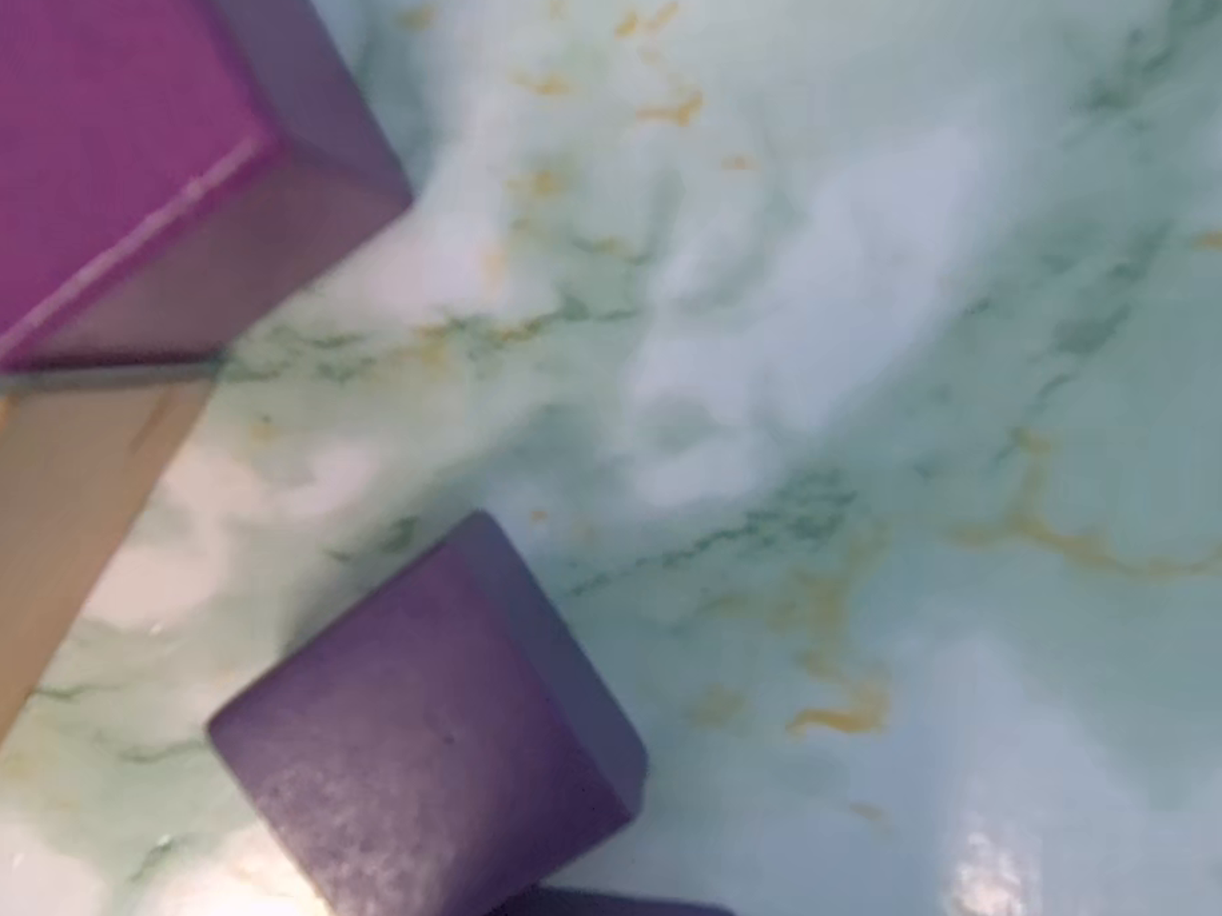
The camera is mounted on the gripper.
(1) Tell me how wide the purple cube at <432, 747> is. Report lengths in centimeters. Just the number.
Solution: 3.2
